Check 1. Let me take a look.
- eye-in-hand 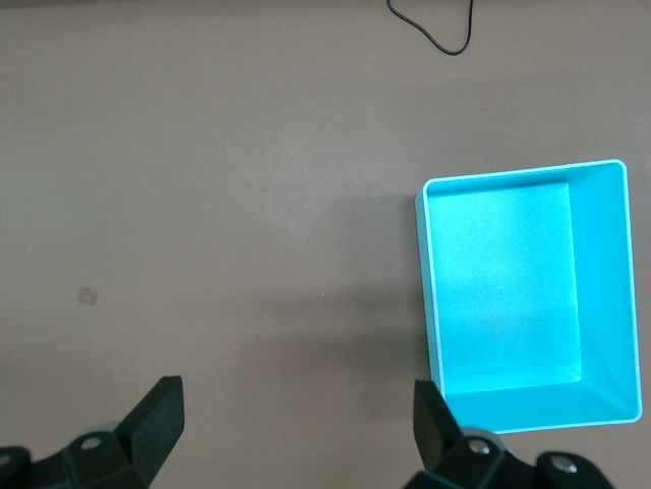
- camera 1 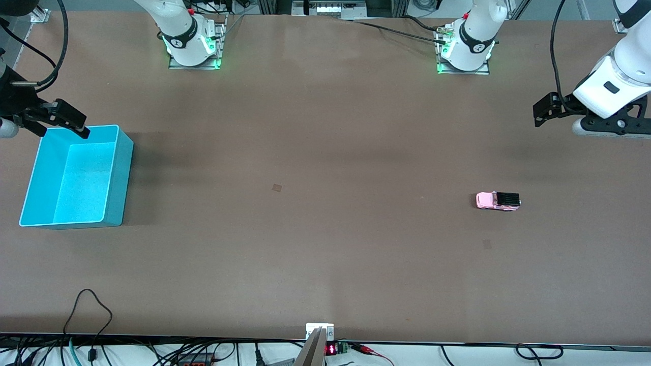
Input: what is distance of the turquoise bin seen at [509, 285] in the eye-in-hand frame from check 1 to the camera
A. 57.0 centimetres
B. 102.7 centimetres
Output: A. 57.0 centimetres
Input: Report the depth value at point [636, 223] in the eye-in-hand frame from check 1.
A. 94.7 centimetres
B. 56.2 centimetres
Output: B. 56.2 centimetres
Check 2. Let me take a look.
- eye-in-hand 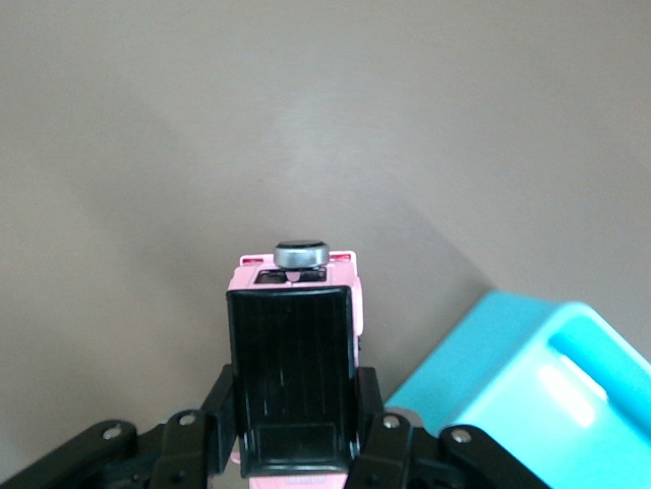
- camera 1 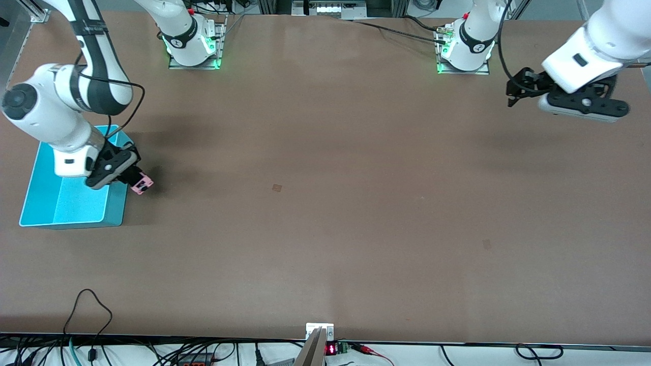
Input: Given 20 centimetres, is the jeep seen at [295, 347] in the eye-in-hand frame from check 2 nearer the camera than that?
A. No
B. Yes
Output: B. Yes
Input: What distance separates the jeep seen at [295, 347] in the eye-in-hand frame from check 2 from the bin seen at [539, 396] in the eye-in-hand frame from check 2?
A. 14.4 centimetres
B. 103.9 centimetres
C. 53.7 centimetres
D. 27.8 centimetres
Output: D. 27.8 centimetres
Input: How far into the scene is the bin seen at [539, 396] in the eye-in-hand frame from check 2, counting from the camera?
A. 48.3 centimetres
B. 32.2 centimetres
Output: B. 32.2 centimetres
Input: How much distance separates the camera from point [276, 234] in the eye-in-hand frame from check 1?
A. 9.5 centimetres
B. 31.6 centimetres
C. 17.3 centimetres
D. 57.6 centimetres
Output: D. 57.6 centimetres
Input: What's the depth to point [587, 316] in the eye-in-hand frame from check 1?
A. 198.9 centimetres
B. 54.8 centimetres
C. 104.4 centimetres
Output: B. 54.8 centimetres
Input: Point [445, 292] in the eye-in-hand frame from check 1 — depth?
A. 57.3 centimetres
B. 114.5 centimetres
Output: A. 57.3 centimetres
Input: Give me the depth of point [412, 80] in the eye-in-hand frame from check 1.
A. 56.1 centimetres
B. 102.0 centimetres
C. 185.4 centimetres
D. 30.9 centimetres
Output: A. 56.1 centimetres
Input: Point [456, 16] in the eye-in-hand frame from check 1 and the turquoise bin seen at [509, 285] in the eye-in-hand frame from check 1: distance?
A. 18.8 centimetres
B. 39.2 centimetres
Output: B. 39.2 centimetres
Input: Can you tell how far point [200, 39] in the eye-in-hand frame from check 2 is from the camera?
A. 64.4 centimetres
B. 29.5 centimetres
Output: B. 29.5 centimetres
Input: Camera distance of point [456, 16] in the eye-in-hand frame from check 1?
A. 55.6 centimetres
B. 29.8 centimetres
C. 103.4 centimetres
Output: A. 55.6 centimetres
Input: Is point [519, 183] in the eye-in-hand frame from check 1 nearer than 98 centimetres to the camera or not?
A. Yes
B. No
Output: A. Yes
